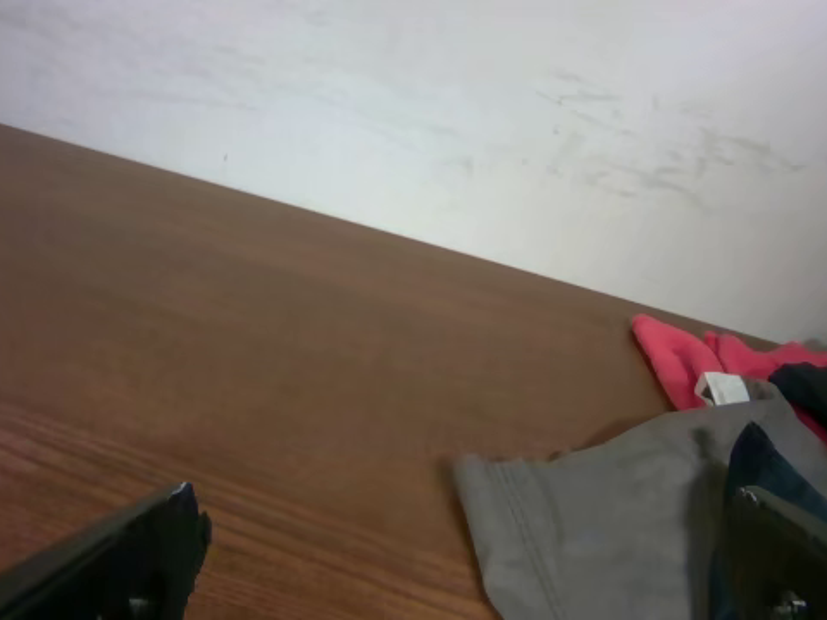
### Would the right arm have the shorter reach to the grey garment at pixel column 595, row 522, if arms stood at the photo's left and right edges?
yes

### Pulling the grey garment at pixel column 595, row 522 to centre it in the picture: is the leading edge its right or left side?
left

